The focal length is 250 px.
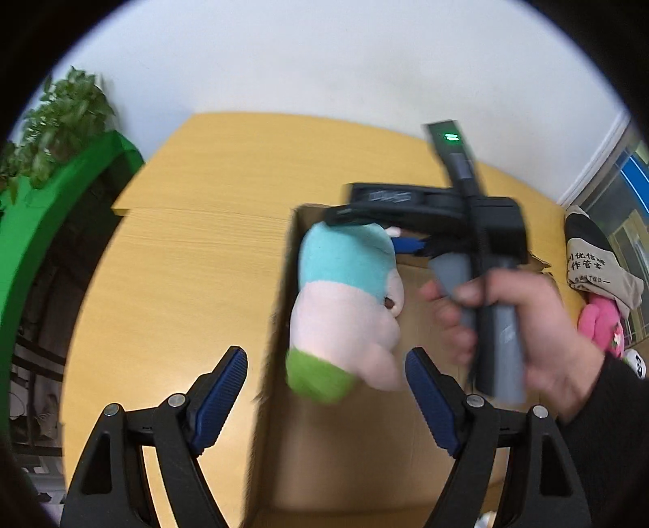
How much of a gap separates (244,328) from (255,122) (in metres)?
0.532

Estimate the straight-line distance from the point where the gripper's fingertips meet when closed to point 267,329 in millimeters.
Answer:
194

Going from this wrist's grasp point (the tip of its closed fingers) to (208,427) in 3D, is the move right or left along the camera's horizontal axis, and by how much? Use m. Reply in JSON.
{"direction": "left", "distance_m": 0.041}

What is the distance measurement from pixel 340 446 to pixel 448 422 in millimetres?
234

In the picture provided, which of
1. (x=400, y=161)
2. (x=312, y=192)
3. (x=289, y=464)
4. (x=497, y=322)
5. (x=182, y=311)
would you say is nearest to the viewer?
(x=497, y=322)

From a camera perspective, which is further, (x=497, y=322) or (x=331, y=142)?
(x=331, y=142)

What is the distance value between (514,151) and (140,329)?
1065 millimetres

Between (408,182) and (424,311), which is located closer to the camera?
(424,311)

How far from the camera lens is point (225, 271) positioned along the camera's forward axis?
33.7 centimetres

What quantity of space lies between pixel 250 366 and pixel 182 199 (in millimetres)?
326

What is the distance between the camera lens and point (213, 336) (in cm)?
29.1

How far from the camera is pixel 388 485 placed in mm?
227

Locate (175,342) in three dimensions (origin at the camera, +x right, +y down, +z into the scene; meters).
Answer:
(-0.197, 0.084, 0.278)

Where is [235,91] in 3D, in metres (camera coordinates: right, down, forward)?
(-0.251, -0.524, 0.521)

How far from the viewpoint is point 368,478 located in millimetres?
231

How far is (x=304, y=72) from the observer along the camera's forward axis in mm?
479

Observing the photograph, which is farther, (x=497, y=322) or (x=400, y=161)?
(x=400, y=161)

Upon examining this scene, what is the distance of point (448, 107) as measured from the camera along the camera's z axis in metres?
0.515

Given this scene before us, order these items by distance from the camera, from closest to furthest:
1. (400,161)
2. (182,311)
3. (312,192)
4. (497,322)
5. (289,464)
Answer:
(497,322) → (289,464) → (182,311) → (312,192) → (400,161)

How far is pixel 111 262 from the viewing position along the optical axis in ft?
1.019

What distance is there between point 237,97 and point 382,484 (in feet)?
2.925

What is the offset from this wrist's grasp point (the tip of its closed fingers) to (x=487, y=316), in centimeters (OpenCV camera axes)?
(11.1, -0.9, 1.2)

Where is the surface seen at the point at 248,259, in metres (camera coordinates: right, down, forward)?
(-0.111, -0.028, 0.351)

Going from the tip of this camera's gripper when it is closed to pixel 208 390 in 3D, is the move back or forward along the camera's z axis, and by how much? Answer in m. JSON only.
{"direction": "back", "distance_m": 0.049}

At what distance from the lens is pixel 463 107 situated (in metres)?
0.502

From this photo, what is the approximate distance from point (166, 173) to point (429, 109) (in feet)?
2.257

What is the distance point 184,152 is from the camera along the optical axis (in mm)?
459
